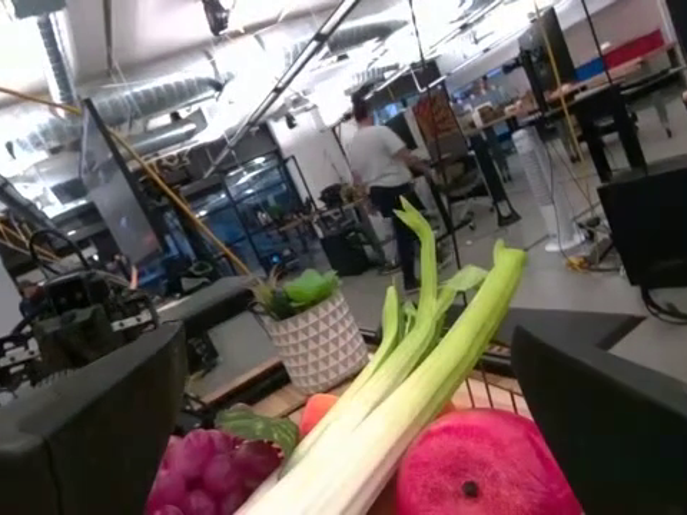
Estimate depth: the surface at (328, 75). (Unit: m) A rough figure will do.
about 5.3 metres
Pick the nearer of the surface at (653, 188) and the surface at (523, 215).
the surface at (653, 188)
depth check: the surface at (558, 79) vs the surface at (498, 32), which is farther
the surface at (498, 32)
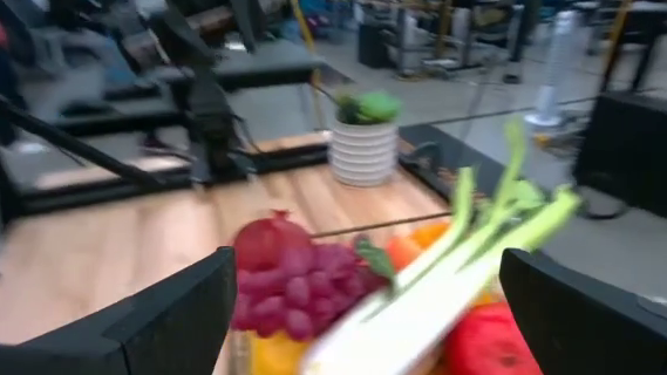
Estimate depth: the surface at (544, 231). (Unit: m) A rough figure will do.
about 0.3 metres
Pick the nearer of the surface at (433, 191) and the surface at (67, 267).
the surface at (67, 267)
depth check: the surface at (619, 150) vs the surface at (152, 6), which is farther
the surface at (619, 150)
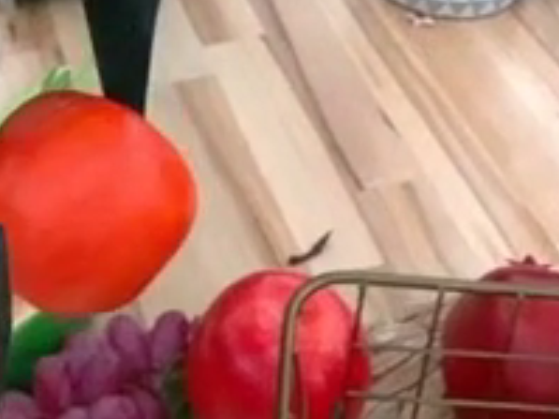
Estimate depth: the surface at (478, 21). (Unit: m) A rough figure will do.
about 0.7 metres
Pick the nearer of the surface at (318, 97) and the surface at (91, 296).
the surface at (91, 296)
depth check: the surface at (186, 324) vs the surface at (175, 296), which is farther
the surface at (175, 296)
